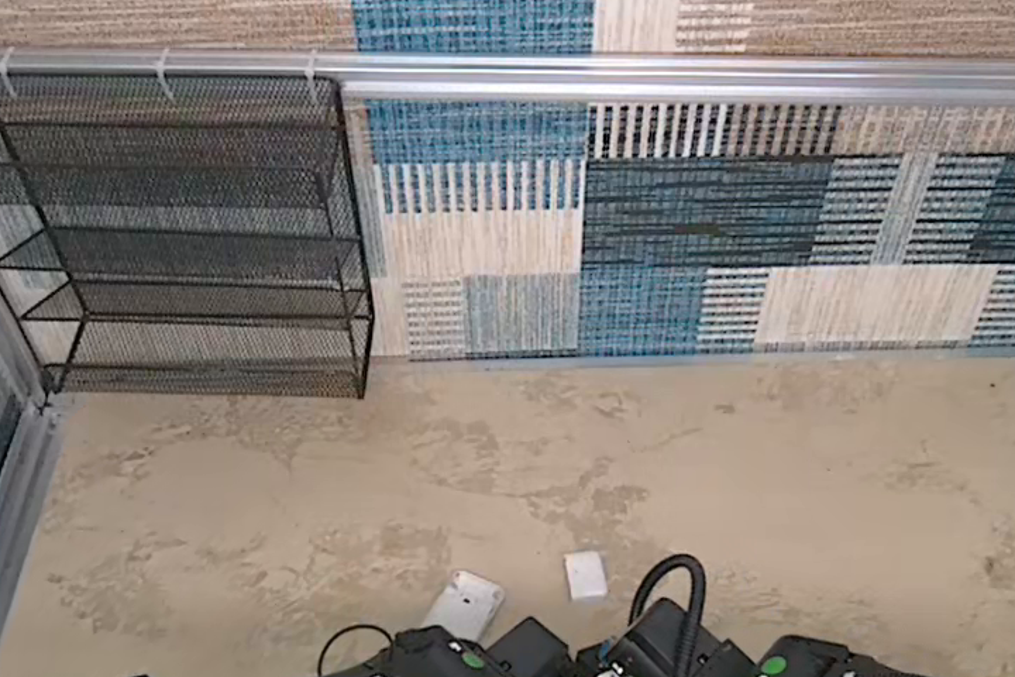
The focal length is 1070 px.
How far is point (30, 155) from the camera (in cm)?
104.5
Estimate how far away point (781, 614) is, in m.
1.025
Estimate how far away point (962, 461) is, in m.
1.148
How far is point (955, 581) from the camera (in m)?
1.050
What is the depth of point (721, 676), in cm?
69.1
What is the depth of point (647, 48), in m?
0.983
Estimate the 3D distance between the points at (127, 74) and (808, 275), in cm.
73.4
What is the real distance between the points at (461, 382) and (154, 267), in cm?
35.9
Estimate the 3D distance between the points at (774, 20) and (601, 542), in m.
0.514
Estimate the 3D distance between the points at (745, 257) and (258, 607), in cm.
64.0
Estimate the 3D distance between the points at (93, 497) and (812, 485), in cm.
75.8
